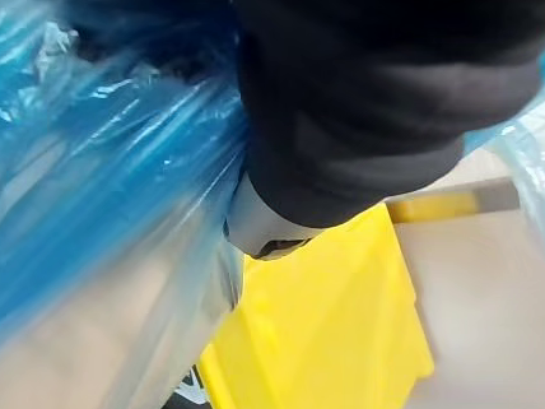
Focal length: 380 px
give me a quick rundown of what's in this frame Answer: Crinkled, see-through blue plastic fills the left side, and a dark, blurry, rounded shape hangs down from the top with a pale grey part at its lower end. Below that is a bright yellow object with flat faces, next to plain beige surfaces. More clear plastic shows at the right edge.
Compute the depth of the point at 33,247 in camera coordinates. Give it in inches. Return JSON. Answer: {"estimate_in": 4.2}
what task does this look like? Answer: Unclear, maybe handling something in or around plastic wrapping
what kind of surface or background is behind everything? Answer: It's a plain, pale beige surface, though the close view doesn't show what it belongs to.
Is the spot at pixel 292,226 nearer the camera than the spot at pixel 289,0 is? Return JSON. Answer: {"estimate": false}
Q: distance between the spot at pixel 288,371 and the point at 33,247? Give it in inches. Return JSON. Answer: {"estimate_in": 10.5}
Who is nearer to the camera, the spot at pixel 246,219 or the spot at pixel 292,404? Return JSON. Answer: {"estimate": "spot at pixel 246,219"}
